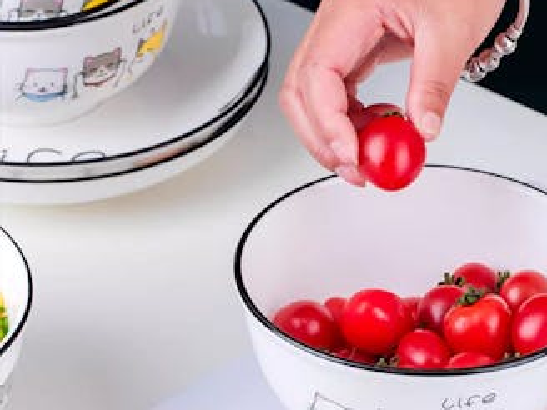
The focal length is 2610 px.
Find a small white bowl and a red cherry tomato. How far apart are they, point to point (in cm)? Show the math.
Small white bowl: pixel (409, 264), depth ≈ 109.7 cm
Red cherry tomato: pixel (391, 152), depth ≈ 101.8 cm
Offset in the image plane ≈ 4.5 cm
Depth offset = 109.7 − 101.8 = 7.9 cm
Distance = √(offset in the image plane² + depth offset²) = √(4.5² + 7.9²) = 9.1 cm
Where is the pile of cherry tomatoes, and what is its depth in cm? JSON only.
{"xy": [439, 322], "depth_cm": 103.7}
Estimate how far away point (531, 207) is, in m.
1.071
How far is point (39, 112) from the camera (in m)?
1.171
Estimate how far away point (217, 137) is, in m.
1.197
